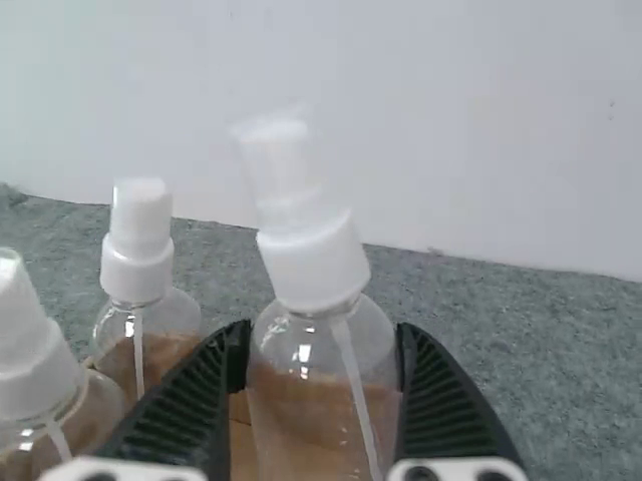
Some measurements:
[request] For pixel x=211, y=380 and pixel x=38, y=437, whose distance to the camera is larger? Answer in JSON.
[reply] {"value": "pixel x=38, y=437"}
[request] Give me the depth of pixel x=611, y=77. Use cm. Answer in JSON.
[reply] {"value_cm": 28.7}
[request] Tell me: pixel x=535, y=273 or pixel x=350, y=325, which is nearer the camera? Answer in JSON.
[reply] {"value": "pixel x=350, y=325"}
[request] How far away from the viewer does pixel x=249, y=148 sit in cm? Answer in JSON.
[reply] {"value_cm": 8.8}
